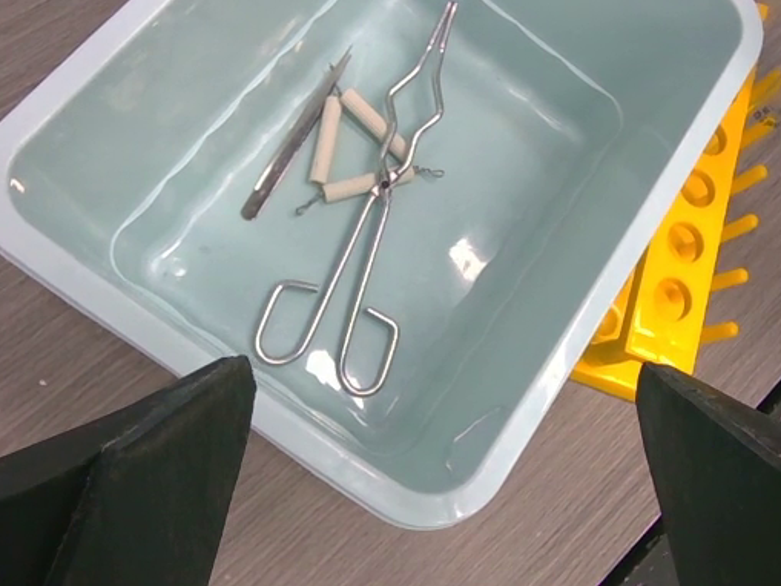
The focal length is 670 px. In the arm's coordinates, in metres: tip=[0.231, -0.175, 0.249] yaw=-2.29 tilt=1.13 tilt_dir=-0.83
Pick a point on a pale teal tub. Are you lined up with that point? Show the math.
Pale teal tub: pixel (605, 43)
Spot straight below the gripper: (351, 420)
Gap right in the picture ≈ 0.130 m
Gap up in the picture ≈ 0.207 m
Picture right, in the arm's axes = (cos(yaw), sin(yaw)) = (cos(-2.29), sin(-2.29)) = (-0.659, -0.752)
Picture up, in the arm's axes = (-sin(yaw), cos(yaw)) = (0.752, -0.659)
Move = gap right * picture right + gap up * picture up = 0.130 * (-0.659, -0.752) + 0.207 * (0.752, -0.659) = (0.070, -0.234) m
Target = tip + move = (0.231, -0.175) + (0.070, -0.234) = (0.301, -0.409) m
Distance to move = sqrt(0.070^2 + (-0.234)^2) = 0.244 m
Lined up (within 0.02 m)? 0.244 >= 0.02, so no
